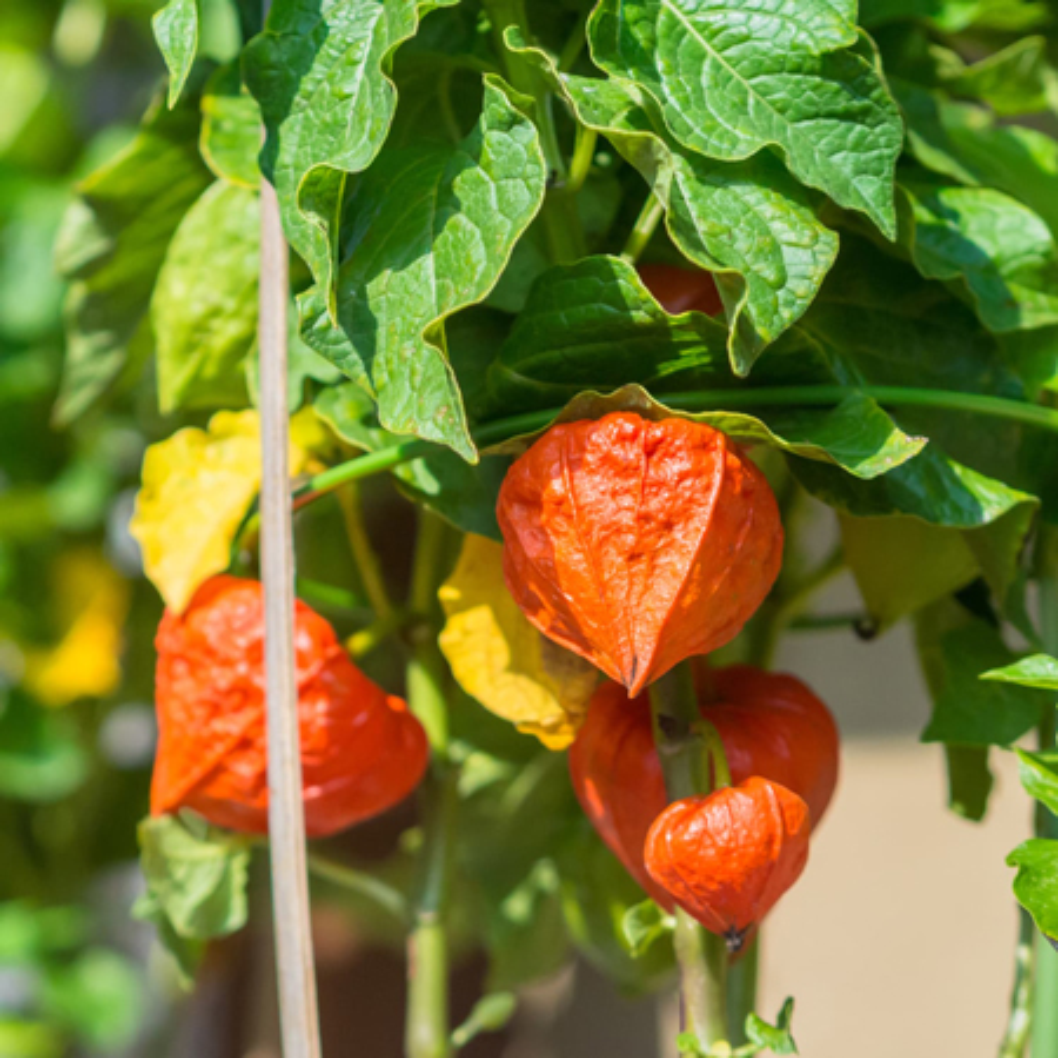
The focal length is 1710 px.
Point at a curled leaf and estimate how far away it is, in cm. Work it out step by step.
Position in the image: (509, 652)
Edge pixels: (454, 570), (570, 741)
Span in the image = sqrt((570 - 454)^2 + (741 - 570)^2) = 207 px
Physical span ≈ 3.8 cm
Depth = focal length * physical span / span in the image = 1710 * 3.8 / 207 = 31.4 cm
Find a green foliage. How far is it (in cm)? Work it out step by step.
Position in the image: (191, 885)
Edge pixels: (184, 814), (191, 976)
Span in the image = sqrt((191 - 184)^2 + (976 - 814)^2) = 162 px
Physical span ≈ 3.3 cm
Depth = focal length * physical span / span in the image = 1710 * 3.3 / 162 = 34.8 cm
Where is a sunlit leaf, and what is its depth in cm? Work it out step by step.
Position in the image: (208, 302)
Edge pixels: (189, 407), (226, 184)
Span in the image = sqrt((226 - 189)^2 + (407 - 184)^2) = 226 px
Physical span ≈ 4.6 cm
Depth = focal length * physical span / span in the image = 1710 * 4.6 / 226 = 34.8 cm
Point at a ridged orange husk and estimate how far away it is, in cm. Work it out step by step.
Position in the image: (638, 541)
Edge pixels: (497, 513), (779, 565)
Span in the image = sqrt((779 - 497)^2 + (565 - 513)^2) = 287 px
Physical span ≈ 4.6 cm
Depth = focal length * physical span / span in the image = 1710 * 4.6 / 287 = 27.4 cm
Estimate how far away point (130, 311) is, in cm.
38.0
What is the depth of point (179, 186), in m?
0.360
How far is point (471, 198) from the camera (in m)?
0.277
